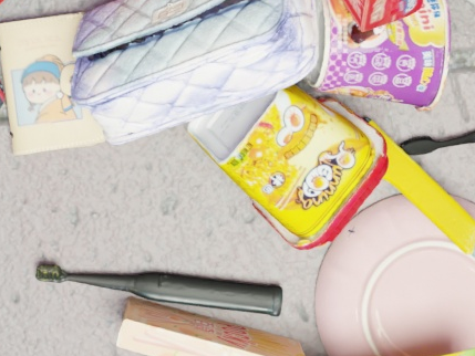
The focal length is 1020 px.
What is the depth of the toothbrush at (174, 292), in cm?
87.2
